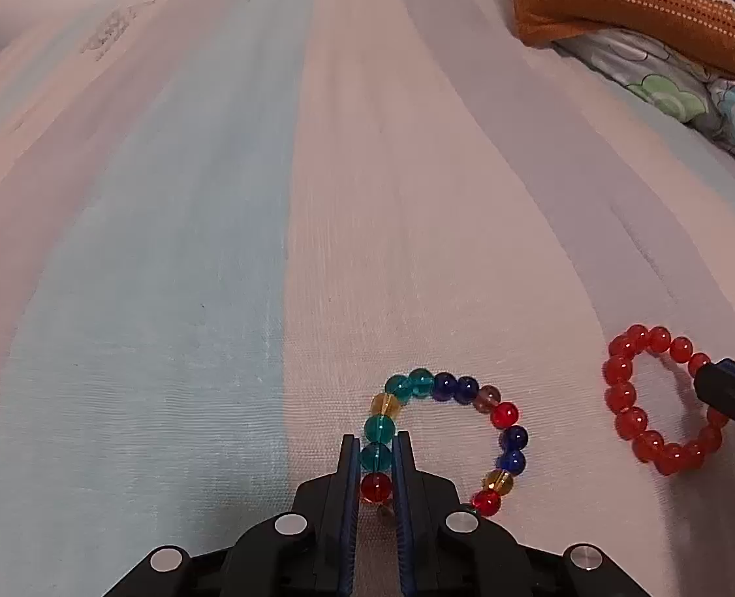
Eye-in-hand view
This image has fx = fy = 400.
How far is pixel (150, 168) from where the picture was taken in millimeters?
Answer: 238
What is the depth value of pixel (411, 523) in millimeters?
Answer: 72
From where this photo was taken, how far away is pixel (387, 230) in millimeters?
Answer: 204
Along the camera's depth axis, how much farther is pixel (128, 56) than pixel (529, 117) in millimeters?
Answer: 96
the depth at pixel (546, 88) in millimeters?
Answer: 399
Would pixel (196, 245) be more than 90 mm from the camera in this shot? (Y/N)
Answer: Y
